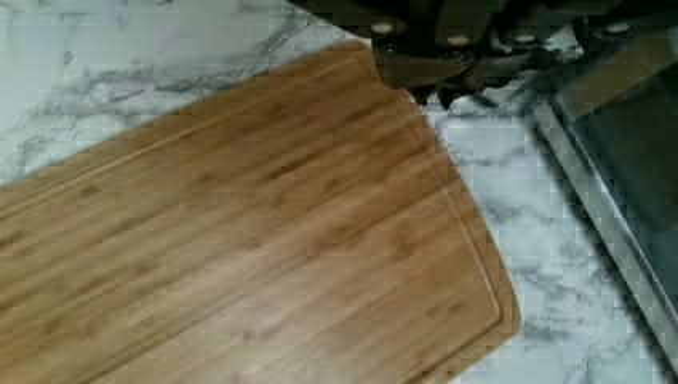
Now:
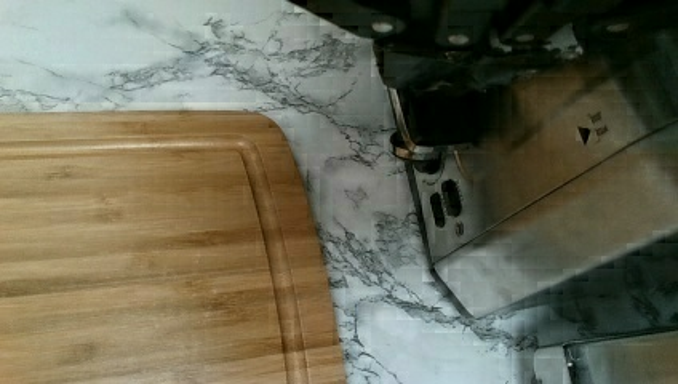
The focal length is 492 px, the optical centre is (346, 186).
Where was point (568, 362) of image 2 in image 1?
[552, 105]
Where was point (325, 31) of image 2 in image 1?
out of view
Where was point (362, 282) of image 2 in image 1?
[436, 111]
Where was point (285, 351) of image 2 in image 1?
[419, 153]
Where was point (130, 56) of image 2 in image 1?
[260, 32]
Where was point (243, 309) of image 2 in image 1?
[392, 141]
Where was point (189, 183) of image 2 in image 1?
[337, 90]
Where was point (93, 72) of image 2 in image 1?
[247, 49]
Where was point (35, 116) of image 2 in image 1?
[246, 83]
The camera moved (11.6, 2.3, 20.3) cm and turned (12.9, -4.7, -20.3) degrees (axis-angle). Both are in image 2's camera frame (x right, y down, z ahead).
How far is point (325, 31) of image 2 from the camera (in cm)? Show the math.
Same point in image 1: out of view, so can't triangulate
Depth ≈ 31.4 cm
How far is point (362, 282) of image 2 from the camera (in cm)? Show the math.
Same point in image 1: (436, 111)
Lens distortion: small
With the camera's turn undone = (436, 111) rotated by (-12.9, 4.7, 20.3) degrees = (479, 264)
Disparity in x = 479 - 362 = 117 px
Pixels from centre = 479 - 346 = 133 px
Depth = (focal length × move right - pixels from centre × move ahead) / disparity = (492 × 11.6 - 133 × 20.3) / 117 = (5707.2 - 2699.9) / 117 = 3007.3 / 117 = 25.7 cm
